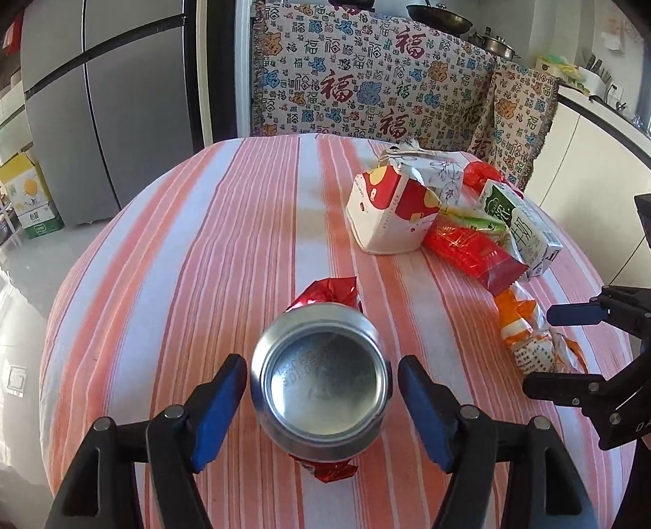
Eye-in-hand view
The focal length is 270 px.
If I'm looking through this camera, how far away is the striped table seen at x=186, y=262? 19.1 centimeters.
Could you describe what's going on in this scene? A dark gripper with blue pads reaches toward a metal can on a round table covered with a striped pink and white cloth. Several colourful packages are grouped on the far side of the table, and another dark gripper is visible at the right. Behind the table are a patterned cloth, a counter with kitchen items and a large grey appliance.
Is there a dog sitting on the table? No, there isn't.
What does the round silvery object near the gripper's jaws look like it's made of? It looks like it's made of shiny metal.
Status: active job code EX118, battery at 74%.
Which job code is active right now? EX118
